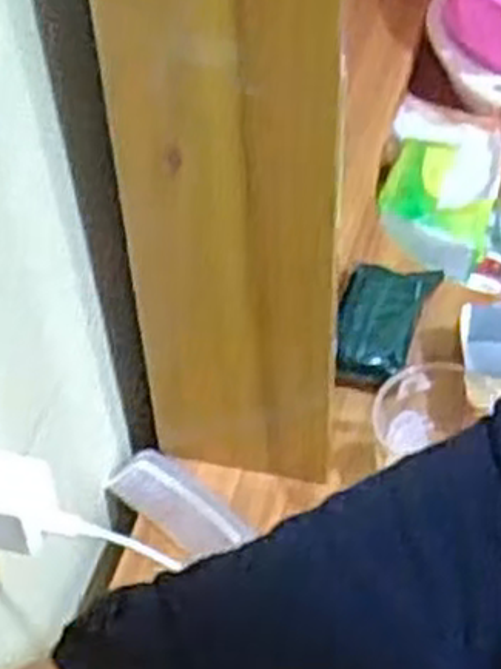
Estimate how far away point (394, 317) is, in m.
0.861
